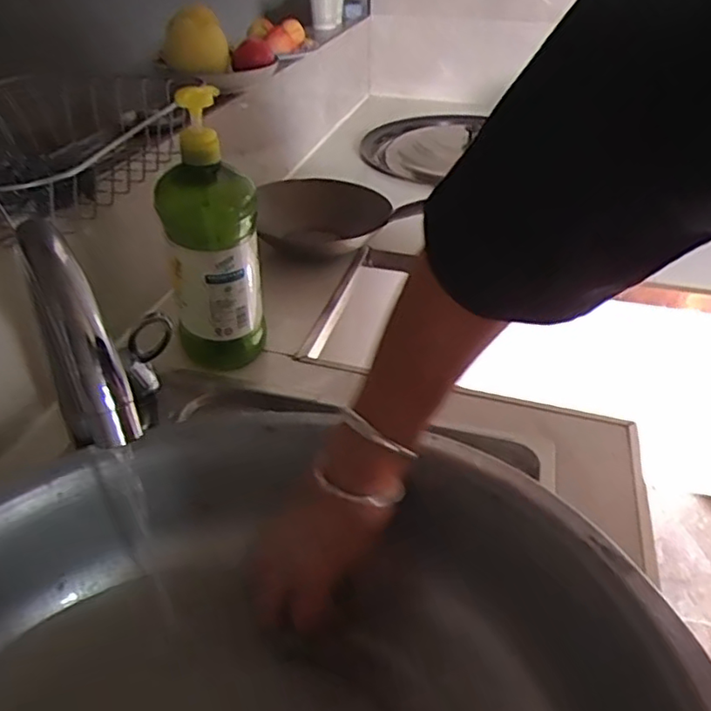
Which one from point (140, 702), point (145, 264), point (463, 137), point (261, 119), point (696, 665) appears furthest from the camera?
point (463, 137)

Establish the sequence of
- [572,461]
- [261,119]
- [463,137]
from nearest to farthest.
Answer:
[572,461] → [261,119] → [463,137]

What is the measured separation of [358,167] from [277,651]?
1.168 metres

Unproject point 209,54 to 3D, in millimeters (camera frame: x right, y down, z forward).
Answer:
(-209, -431, 880)

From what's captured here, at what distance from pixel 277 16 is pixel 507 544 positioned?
1.345m

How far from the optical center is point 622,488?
563 mm

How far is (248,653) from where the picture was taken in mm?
450

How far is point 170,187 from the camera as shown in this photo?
562mm

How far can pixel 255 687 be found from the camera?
0.436 metres

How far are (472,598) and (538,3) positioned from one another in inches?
57.58

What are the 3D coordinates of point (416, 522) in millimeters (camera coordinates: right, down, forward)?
(44, 120, 440)

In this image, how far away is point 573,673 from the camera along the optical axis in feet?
1.146

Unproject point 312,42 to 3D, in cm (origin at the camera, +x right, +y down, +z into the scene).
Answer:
(-8.1, -58.9, 115.5)

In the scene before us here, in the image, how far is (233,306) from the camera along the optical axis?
601mm

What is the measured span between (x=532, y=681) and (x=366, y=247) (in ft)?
2.007

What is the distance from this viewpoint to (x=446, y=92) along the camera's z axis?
5.205 feet

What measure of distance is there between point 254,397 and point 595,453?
1.093ft

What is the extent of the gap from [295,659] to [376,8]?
1.621 metres

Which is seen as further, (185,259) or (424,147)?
(424,147)

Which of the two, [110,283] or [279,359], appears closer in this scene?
[279,359]

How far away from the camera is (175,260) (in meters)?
0.572

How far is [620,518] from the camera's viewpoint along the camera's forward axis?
0.547 metres
